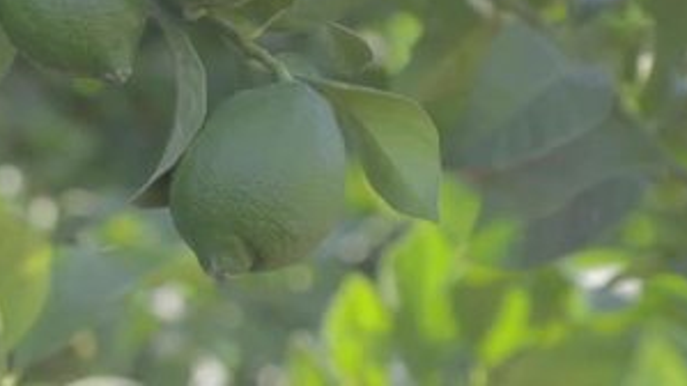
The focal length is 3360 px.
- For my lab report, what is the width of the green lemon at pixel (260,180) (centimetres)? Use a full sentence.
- The width of the green lemon at pixel (260,180) is 5.5 centimetres.
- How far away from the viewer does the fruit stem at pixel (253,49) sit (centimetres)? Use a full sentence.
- Measured from the camera, the fruit stem at pixel (253,49) is 116.9 centimetres away.
